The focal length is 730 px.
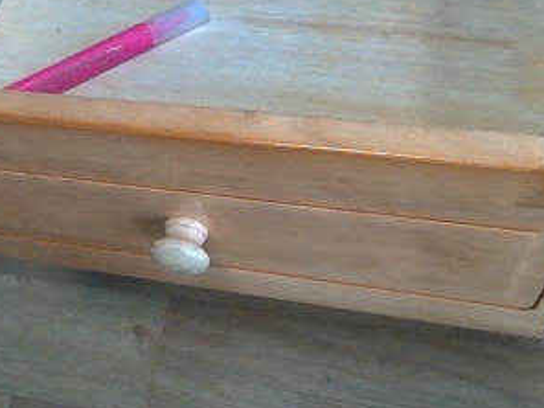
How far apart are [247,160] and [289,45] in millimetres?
163

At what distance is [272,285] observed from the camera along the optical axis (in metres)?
0.357

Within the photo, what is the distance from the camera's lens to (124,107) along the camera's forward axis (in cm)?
25.6

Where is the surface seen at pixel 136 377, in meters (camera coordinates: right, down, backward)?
(-0.117, 0.149, -0.630)

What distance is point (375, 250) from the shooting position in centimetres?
30.1

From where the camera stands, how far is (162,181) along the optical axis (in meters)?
0.280

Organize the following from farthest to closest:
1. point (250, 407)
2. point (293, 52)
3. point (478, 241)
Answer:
point (250, 407)
point (293, 52)
point (478, 241)

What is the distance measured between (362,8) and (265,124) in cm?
18.8

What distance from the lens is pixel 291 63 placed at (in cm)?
39.6

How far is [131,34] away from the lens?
1.342ft

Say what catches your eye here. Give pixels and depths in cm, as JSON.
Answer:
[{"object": "marker", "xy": [107, 54], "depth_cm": 40.3}]

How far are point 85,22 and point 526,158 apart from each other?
284 mm

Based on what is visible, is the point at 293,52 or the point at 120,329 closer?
the point at 293,52

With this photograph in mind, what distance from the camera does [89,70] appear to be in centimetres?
40.3

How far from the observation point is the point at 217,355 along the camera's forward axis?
2.078ft

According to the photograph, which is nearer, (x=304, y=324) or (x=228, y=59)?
(x=228, y=59)

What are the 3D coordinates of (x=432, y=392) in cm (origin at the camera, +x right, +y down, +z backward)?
(12.4, 14.7, -60.5)

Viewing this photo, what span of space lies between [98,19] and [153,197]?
7.03 inches
